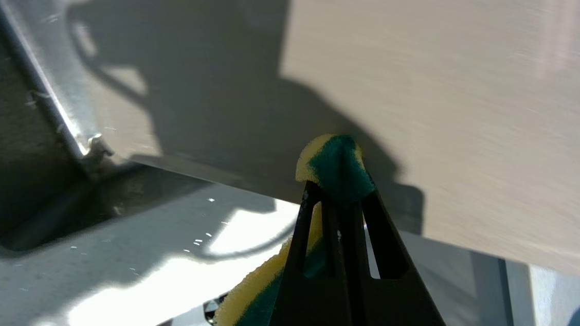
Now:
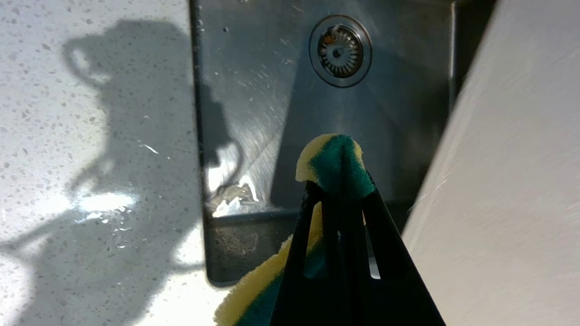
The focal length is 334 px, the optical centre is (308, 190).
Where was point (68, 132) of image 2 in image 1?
out of view
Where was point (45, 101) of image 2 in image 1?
out of view
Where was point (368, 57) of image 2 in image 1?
out of view
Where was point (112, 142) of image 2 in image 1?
out of view
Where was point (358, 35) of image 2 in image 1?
out of view
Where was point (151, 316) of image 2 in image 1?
out of view
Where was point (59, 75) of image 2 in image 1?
out of view
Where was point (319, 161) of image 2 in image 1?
on the gripper
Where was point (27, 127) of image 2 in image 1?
out of view
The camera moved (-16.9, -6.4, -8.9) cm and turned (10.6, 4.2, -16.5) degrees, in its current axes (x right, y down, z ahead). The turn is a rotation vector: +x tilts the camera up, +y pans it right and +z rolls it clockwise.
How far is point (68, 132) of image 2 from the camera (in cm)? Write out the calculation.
In image 1: out of view, so can't triangulate
Depth ≈ 25.8 cm
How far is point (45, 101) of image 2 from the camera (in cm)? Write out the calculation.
In image 1: out of view, so can't triangulate
Depth ≈ 25.2 cm
